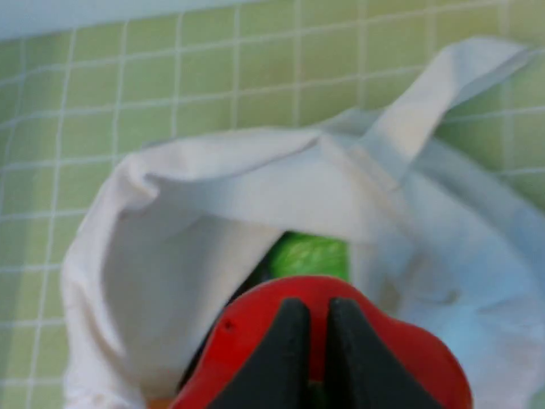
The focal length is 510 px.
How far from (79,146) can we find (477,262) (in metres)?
0.313

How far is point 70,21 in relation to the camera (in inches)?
17.38

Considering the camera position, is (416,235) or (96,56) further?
(96,56)

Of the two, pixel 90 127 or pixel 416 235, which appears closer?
pixel 416 235

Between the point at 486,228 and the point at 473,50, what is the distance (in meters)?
0.120

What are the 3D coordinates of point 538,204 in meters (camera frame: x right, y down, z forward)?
(0.169, 0.000, 0.317)

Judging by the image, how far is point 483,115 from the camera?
33.9 centimetres

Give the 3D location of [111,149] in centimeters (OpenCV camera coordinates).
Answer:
(-12.5, -4.3, 41.1)

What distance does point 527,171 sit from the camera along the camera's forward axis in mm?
323

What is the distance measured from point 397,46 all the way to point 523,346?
21.9cm

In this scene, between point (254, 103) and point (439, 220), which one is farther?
point (254, 103)

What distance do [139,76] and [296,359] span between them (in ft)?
1.220

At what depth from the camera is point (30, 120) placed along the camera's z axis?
0.442 metres

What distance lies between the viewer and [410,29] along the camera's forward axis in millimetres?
367

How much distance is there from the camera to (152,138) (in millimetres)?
403

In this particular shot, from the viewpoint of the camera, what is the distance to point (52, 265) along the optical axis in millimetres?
408

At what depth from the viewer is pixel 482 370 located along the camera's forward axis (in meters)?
0.276

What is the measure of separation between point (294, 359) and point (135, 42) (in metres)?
0.391

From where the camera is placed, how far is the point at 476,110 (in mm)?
340

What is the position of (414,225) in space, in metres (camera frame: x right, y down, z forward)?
(0.079, 0.012, 0.282)

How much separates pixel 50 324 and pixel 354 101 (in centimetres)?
28.1
